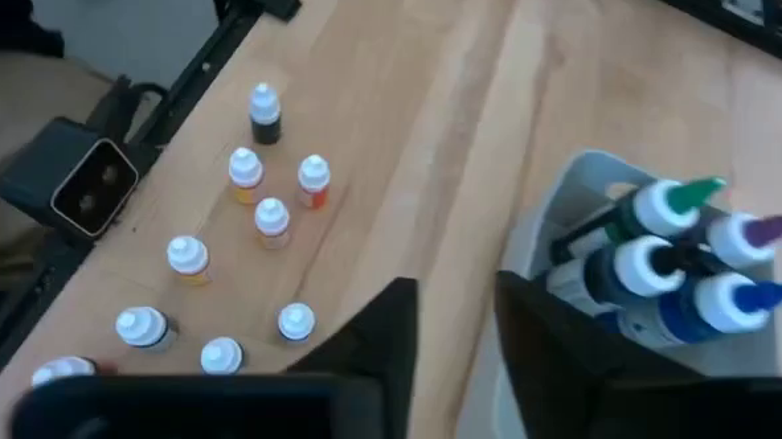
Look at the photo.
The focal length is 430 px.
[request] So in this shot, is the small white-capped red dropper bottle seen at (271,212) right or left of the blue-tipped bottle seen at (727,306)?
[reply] Left
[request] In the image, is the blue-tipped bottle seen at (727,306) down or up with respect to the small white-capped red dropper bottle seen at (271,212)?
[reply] Down
